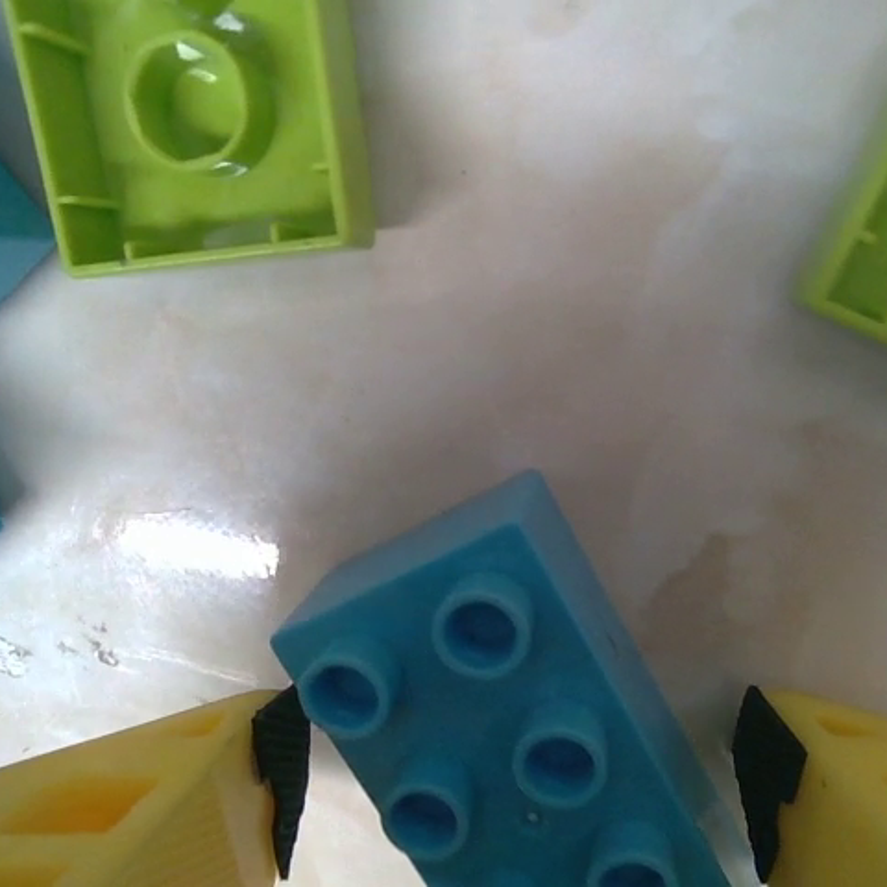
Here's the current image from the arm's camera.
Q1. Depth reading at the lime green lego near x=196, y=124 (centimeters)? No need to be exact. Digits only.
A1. 8

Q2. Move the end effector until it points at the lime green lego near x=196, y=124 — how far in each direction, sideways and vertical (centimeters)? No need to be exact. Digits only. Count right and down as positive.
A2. (-3, -7)

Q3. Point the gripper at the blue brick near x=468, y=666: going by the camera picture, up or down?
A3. up

